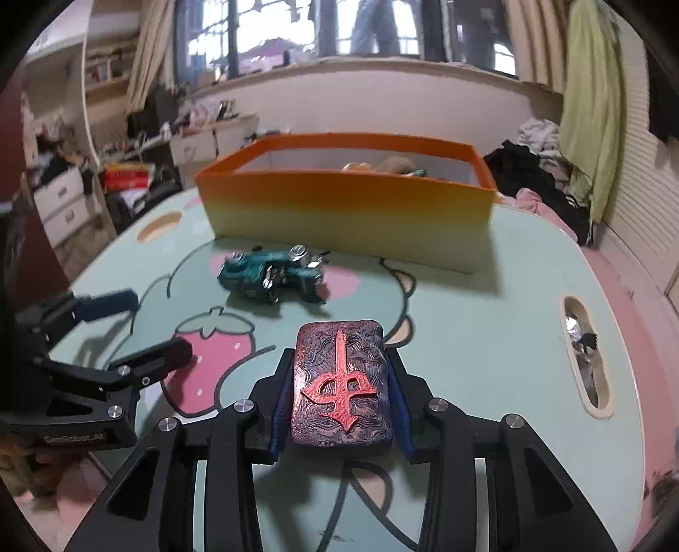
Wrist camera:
depth to the point at (206, 398): 118 mm
depth to the point at (301, 223): 191 mm
depth to the point at (453, 350): 131 mm
depth to the point at (335, 249): 200 mm
depth to the point at (181, 427): 62 mm
